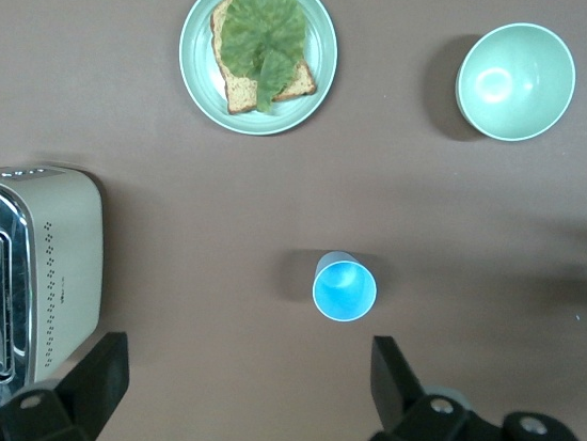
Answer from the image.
[request] How far should I advance the hand so its fingertips are level with the blue cup at (345, 288) (inches)? Roughly is fine.
[reply] 16 inches
[request] how much to nudge the hand left or right for the blue cup at (345, 288)
(Unit: inches) Roughly is fine.
[reply] Right by 4 inches
